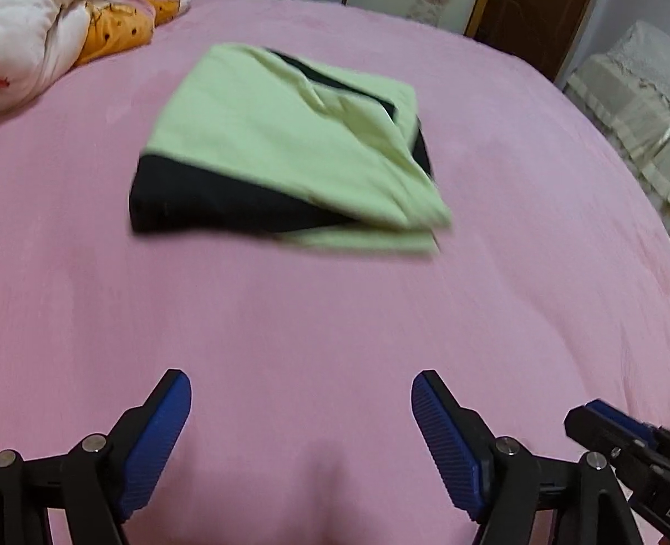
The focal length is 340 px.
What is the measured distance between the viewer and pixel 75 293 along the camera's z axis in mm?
170

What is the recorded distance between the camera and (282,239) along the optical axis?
0.742 feet

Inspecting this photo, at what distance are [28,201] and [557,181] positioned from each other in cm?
62.9

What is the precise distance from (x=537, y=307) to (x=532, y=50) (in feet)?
8.852

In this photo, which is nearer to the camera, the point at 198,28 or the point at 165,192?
the point at 165,192

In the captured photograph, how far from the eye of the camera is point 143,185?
20.1 centimetres

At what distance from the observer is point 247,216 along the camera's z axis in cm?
22.0

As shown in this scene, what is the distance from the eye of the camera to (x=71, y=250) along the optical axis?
19.2cm

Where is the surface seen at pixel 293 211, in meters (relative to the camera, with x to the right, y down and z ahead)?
(-0.027, -0.041, 0.228)

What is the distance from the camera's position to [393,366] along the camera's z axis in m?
0.188

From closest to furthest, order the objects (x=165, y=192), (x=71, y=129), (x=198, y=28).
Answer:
(x=165, y=192) → (x=71, y=129) → (x=198, y=28)

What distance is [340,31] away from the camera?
2.138 ft

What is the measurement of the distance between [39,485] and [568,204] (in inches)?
20.42

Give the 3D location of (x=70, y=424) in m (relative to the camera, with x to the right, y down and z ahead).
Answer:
(-0.135, 0.079, 0.125)

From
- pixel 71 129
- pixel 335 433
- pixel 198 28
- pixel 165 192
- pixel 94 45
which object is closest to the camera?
pixel 335 433

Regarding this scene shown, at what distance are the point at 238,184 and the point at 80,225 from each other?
5.21 inches

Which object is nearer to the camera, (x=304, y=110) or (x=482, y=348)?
(x=482, y=348)

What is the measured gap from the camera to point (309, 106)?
29.5cm

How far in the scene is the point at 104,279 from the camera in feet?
0.585

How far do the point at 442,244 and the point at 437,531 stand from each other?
19.5 centimetres

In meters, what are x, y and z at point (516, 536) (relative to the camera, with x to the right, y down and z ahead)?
(0.037, 0.050, 0.044)

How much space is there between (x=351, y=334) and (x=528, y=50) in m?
2.797

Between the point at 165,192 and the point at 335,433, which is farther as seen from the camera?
the point at 165,192
